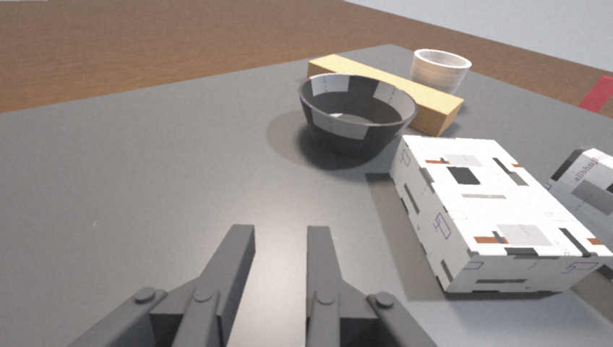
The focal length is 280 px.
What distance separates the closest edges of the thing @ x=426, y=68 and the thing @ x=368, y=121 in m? 0.094
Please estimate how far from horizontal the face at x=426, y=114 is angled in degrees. 90
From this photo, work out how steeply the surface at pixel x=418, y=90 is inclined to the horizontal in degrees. 0
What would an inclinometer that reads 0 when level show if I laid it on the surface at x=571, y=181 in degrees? 90
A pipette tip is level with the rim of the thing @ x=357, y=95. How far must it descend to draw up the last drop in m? 0.045
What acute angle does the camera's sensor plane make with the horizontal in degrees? 51
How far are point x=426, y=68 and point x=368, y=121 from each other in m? 0.126
